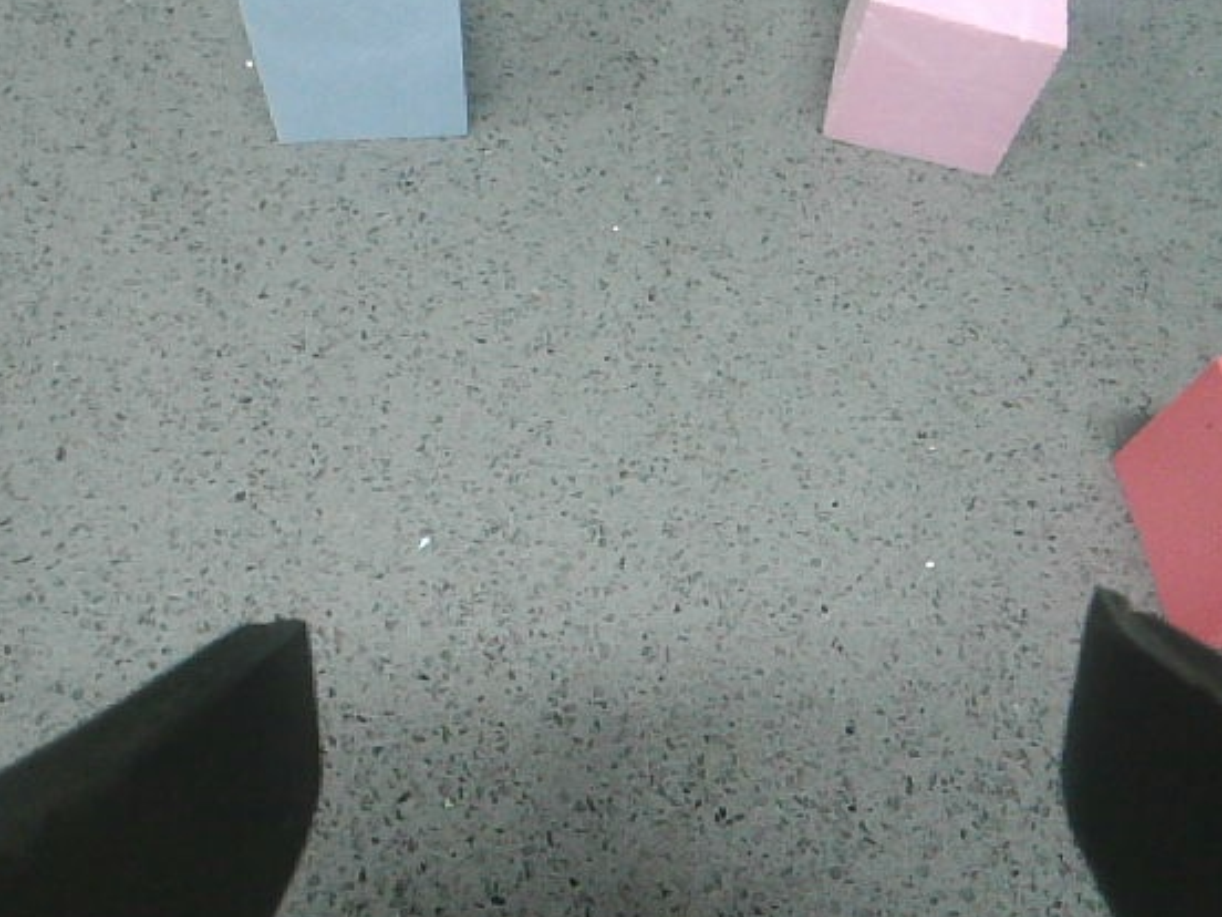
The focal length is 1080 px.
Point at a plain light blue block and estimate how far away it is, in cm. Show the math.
Location: (353, 32)
Opposite edges: (254, 48), (462, 40)
Apparent size = √((462 - 254)² + (48 - 40)²) = 208 px
True size ≈ 5.9 cm
Distance from the camera = focal length × true size / apparent size = 1080 × 5.9 / 208 = 30.6 cm
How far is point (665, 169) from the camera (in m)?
0.367
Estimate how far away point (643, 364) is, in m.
0.330
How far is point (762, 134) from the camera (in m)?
0.380
